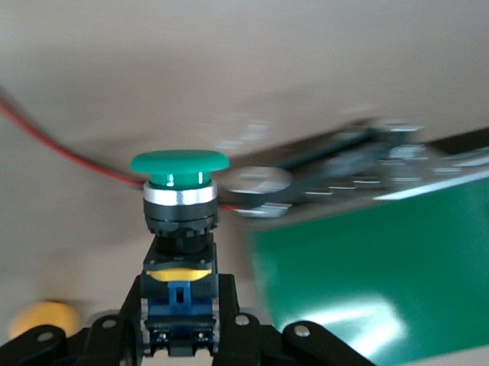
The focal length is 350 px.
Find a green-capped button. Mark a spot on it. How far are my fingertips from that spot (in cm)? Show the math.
Where the fingertips would meet: at (185, 294), depth ≈ 16.4 cm
Green-capped button: at (175, 169), depth ≈ 11.4 cm
Ahead = object depth − fingertip depth = 11.4 − 16.4 = -5.0 cm
Right of the fingertips ≈ 0.0 cm
Down from the fingertips ≈ -6.0 cm
Distance = √(ahead² + right² + down²) = √((-5.0)² + 0.0² + (-6.0)²) = 7.8 cm
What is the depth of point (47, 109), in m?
0.22
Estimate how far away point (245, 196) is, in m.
0.19
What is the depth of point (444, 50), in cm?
23.4
